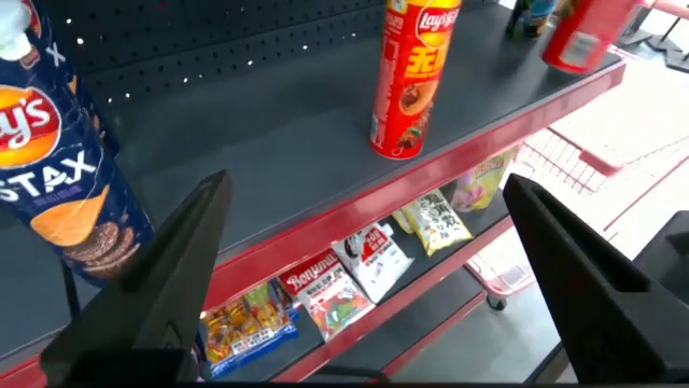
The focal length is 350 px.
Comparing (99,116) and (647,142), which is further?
(647,142)

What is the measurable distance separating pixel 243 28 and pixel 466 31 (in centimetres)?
42.8

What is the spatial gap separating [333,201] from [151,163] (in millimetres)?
215

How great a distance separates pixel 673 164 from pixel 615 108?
0.225 meters

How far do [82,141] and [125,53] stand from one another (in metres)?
0.290

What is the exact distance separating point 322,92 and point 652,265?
0.514 meters

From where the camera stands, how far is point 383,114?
394 millimetres

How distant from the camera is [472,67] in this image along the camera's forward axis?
585mm

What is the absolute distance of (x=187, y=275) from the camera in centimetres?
8.9

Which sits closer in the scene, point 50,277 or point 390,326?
point 50,277

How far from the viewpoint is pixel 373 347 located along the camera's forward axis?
1.071 meters

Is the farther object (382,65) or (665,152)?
(665,152)

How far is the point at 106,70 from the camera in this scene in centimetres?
43.8

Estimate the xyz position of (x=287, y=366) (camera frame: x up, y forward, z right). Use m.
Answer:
(-0.310, 0.649, -0.104)

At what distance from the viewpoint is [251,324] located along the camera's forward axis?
2.165 ft

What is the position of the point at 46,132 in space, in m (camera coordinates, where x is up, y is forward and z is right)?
(0.037, 0.197, -0.167)

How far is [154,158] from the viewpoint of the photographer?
40.6cm

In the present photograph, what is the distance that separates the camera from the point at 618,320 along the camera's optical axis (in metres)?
0.075

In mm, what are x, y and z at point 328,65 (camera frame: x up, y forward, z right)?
(213, 565, -25)

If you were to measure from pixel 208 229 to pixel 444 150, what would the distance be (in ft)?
1.232

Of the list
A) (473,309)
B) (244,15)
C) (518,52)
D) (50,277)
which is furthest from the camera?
(473,309)

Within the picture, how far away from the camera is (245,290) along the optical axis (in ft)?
1.098

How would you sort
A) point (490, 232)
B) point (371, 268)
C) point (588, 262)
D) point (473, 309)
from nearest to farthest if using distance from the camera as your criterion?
point (588, 262), point (371, 268), point (490, 232), point (473, 309)
